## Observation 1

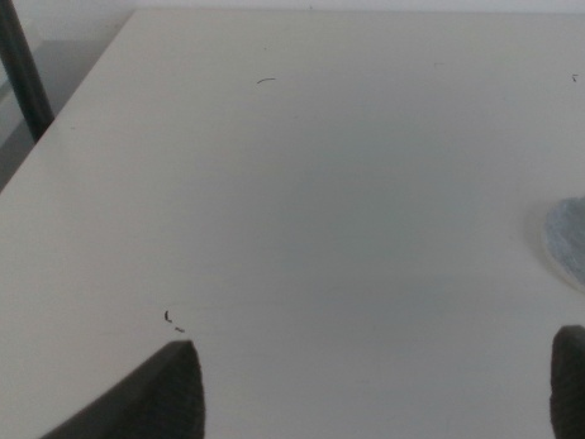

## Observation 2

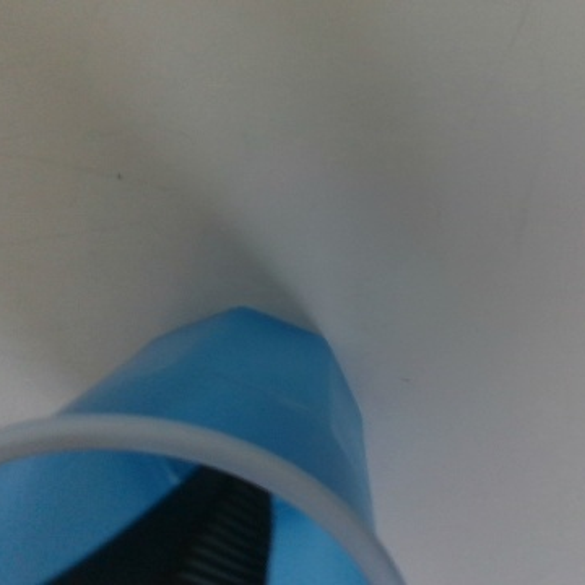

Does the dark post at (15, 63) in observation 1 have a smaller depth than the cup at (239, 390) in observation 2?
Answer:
No
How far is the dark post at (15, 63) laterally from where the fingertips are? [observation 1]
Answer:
23 centimetres left
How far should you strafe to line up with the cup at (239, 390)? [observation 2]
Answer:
3 centimetres left
